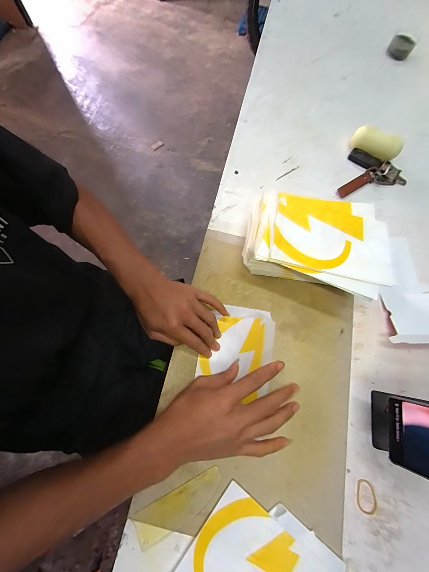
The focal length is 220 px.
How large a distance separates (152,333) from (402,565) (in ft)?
1.47

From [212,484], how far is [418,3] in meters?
1.20

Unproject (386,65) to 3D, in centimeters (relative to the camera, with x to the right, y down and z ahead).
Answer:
(41.1, -52.7, 52.2)

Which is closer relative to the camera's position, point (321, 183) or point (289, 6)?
point (321, 183)

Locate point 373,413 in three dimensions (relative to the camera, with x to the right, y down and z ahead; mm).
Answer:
(242, 195, 332)

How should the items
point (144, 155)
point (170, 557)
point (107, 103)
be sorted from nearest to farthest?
point (170, 557) → point (144, 155) → point (107, 103)

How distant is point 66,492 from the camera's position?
22.6cm

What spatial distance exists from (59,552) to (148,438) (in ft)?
3.77

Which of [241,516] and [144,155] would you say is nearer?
[241,516]

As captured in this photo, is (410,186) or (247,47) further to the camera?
(247,47)

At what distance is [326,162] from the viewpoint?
45.8cm

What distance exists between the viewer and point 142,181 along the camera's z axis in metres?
1.33

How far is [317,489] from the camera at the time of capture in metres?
0.30

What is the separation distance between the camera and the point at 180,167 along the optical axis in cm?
134.1

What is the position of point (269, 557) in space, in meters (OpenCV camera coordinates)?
(0.070, 0.345, 0.277)

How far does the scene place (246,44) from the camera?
1593 mm

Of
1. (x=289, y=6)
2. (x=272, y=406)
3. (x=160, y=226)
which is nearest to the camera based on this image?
(x=272, y=406)

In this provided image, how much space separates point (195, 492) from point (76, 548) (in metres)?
1.01

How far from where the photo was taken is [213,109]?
1.49 meters

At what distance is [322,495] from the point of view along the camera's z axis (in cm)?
29.7

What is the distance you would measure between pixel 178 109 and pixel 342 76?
4.488 feet

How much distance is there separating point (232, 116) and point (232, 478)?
1750mm

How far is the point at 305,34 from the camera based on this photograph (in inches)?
23.83
